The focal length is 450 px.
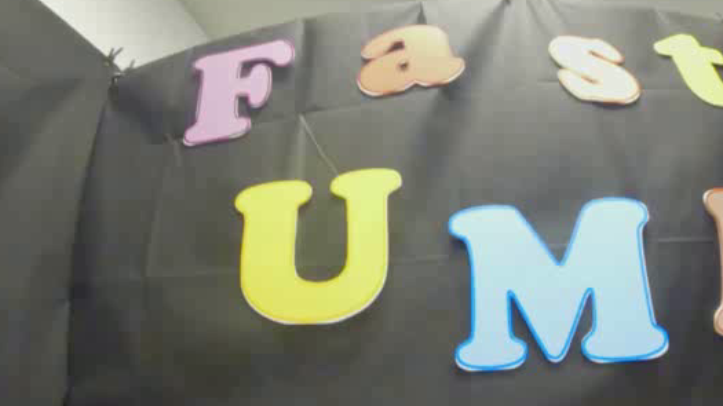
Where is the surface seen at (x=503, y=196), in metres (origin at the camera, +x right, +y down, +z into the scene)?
(0.230, -0.021, 0.700)

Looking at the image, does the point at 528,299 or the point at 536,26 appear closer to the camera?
the point at 528,299

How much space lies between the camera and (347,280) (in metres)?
0.674

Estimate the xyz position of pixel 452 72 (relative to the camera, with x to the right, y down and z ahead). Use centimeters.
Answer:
(17.2, -29.3, 80.8)

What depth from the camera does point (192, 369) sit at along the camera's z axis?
0.631 m

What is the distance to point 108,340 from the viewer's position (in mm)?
661

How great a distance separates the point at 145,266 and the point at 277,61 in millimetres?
533

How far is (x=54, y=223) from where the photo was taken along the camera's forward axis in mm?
745

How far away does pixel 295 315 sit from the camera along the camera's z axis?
0.655m

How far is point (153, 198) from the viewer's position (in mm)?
777

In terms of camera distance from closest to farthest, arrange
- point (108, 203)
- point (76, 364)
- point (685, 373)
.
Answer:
1. point (685, 373)
2. point (76, 364)
3. point (108, 203)

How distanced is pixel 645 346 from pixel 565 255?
0.715ft

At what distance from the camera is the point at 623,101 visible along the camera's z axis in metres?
0.750

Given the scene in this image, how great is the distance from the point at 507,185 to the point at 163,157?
639 mm

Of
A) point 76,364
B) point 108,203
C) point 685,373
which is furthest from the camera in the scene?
point 108,203

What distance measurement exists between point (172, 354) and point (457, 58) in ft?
2.647

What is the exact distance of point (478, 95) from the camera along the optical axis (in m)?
0.778

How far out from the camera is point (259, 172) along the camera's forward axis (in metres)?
0.772

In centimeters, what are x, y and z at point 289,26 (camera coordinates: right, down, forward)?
(-14.7, -45.7, 91.1)

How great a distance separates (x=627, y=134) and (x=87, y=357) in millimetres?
1109

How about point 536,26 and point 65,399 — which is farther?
point 536,26

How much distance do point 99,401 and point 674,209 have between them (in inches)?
43.62
